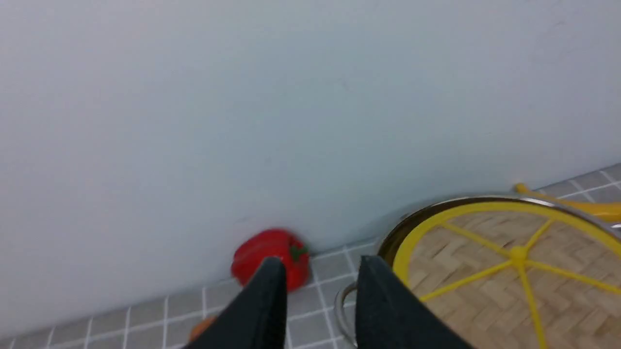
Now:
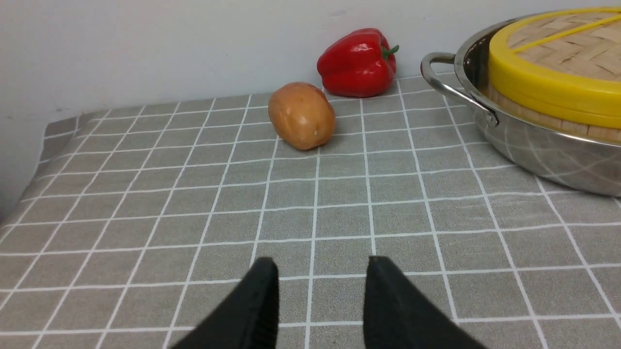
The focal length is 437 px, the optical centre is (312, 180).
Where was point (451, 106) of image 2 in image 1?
hidden
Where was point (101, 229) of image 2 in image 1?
out of view
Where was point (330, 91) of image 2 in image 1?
hidden
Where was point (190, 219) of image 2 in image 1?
out of view
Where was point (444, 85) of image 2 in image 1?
out of view
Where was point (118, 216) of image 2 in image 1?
out of view
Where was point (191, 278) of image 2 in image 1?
out of view
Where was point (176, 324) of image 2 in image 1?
out of view
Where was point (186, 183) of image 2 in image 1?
out of view
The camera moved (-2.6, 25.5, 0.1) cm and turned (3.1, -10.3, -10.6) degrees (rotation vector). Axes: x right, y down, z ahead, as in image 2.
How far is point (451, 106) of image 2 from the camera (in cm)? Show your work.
Match in image 1: hidden, so can't triangulate
Estimated depth ≈ 46.3 cm
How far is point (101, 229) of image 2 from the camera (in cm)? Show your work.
Match in image 1: out of view, so can't triangulate
Estimated depth ≈ 38.8 cm
